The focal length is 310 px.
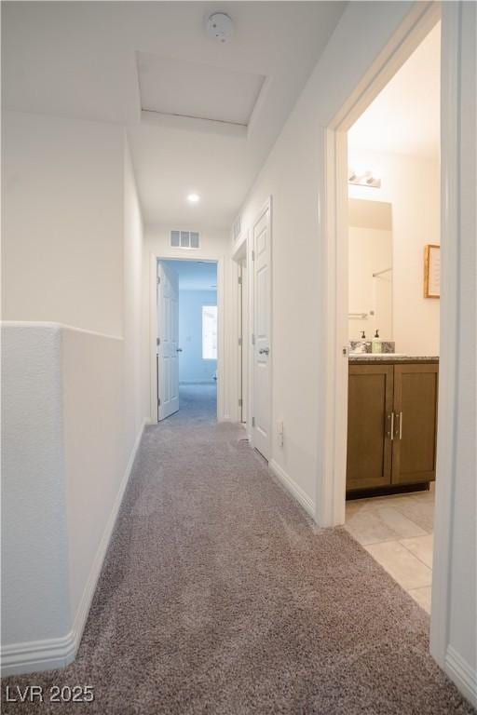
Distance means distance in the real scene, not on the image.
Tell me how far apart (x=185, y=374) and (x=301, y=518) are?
23.3 feet

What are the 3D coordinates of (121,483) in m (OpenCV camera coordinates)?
(-0.75, 0.81, 2.00)

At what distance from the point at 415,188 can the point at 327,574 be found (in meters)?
2.72

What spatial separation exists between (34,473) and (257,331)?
2.21m

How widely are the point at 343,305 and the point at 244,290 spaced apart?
243 cm

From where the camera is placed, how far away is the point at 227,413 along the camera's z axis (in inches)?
159

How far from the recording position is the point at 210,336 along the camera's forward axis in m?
8.76

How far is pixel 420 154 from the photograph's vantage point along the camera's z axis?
2.41 metres

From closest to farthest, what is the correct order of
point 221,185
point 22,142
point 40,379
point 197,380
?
point 40,379, point 22,142, point 221,185, point 197,380

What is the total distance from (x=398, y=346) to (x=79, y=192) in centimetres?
257

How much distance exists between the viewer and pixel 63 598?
35.4 inches

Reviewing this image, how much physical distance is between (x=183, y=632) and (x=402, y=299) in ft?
8.06

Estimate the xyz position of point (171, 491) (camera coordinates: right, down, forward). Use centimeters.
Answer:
(-43, 87, 204)

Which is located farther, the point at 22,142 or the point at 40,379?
the point at 22,142

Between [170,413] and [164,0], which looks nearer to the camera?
[164,0]

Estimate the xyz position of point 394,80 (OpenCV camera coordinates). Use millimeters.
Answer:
(873, -1550, 1751)

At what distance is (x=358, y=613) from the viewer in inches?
43.1

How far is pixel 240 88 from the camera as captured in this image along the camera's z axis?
6.23 feet

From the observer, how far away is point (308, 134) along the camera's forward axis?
5.73 ft

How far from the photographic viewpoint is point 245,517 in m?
1.72

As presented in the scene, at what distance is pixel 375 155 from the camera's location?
94.2 inches

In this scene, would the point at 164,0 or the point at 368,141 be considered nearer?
the point at 164,0

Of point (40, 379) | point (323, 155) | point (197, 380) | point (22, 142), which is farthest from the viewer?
point (197, 380)
